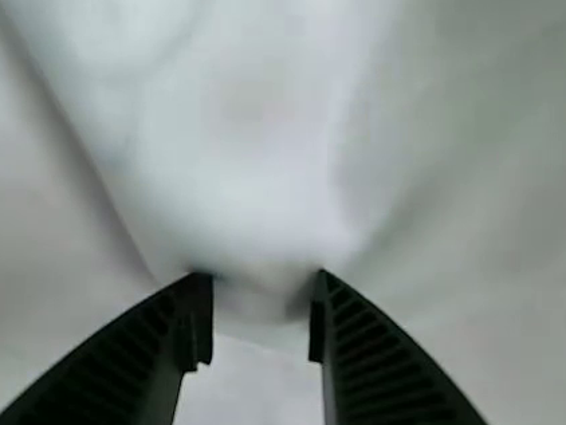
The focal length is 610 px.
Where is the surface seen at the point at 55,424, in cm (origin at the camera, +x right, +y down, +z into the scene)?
(-3.3, 3.0, 8.6)

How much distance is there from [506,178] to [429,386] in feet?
0.178

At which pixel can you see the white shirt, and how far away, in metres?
(242, 128), 0.125 metres

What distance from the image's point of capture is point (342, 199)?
0.132 m

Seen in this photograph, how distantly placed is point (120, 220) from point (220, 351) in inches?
1.61

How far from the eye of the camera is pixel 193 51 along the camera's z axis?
0.117 m

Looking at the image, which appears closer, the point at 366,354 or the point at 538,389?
the point at 366,354

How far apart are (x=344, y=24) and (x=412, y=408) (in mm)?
70

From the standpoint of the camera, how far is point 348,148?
0.128 m

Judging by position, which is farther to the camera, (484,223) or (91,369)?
(484,223)

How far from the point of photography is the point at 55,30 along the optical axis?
11.3cm

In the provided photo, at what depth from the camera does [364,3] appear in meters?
0.116

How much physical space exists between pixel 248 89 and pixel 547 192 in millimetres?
67

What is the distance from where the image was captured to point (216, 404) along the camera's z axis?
0.153m

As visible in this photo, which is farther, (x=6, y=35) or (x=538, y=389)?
(x=538, y=389)

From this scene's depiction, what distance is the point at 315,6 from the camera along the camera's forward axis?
11.5cm

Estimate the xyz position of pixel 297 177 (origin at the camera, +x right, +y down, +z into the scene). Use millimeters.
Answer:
(3, -7, 130)

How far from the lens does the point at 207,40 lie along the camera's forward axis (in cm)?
11.6
